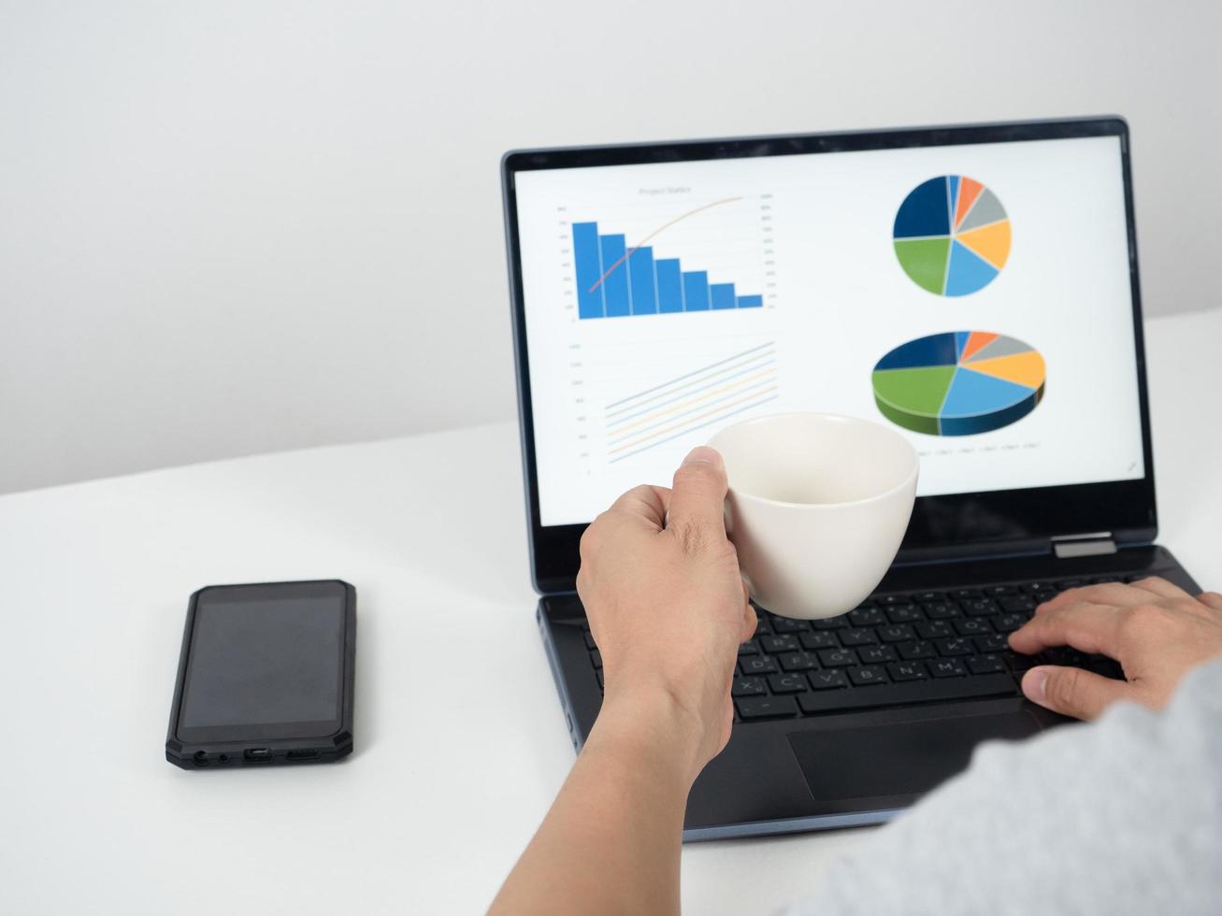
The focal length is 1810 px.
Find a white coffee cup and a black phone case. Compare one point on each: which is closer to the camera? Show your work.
White coffee cup: pixel (816, 508), depth ~ 70.7 cm
Black phone case: pixel (273, 745), depth ~ 80.5 cm
Depths: 70.7 < 80.5
Closer to the camera: white coffee cup
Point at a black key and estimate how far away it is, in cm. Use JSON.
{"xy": [908, 693], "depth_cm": 82.7}
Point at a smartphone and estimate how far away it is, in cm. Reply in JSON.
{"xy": [265, 677], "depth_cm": 83.8}
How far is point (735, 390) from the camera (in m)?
0.933
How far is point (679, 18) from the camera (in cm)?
123.2
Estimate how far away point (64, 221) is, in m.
1.227
